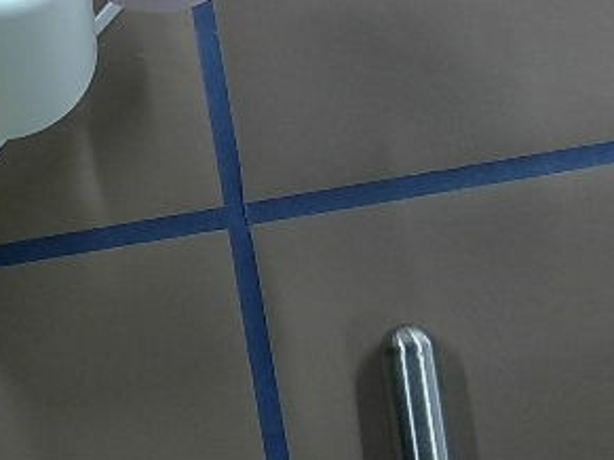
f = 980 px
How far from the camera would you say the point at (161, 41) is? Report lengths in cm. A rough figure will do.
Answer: Approximately 44cm.
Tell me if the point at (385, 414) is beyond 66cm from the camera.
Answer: No.
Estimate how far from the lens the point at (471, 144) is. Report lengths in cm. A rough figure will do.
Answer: Approximately 44cm.
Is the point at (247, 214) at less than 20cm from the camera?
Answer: No.
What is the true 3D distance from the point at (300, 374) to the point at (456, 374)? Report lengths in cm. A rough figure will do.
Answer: Approximately 7cm.
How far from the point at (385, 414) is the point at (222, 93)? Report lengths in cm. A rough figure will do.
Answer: Approximately 16cm.
